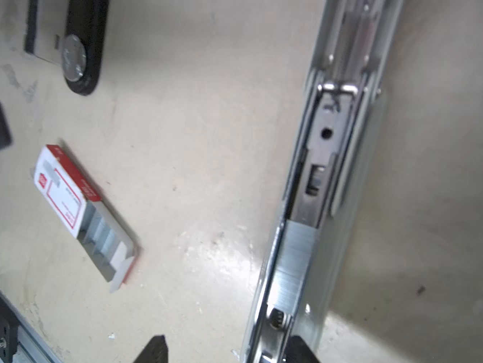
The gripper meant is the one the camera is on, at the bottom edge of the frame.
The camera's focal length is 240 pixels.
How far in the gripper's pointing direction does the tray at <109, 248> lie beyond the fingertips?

9.2 cm.

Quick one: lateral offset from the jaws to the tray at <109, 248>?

Best guess: 8.6 cm to the left.

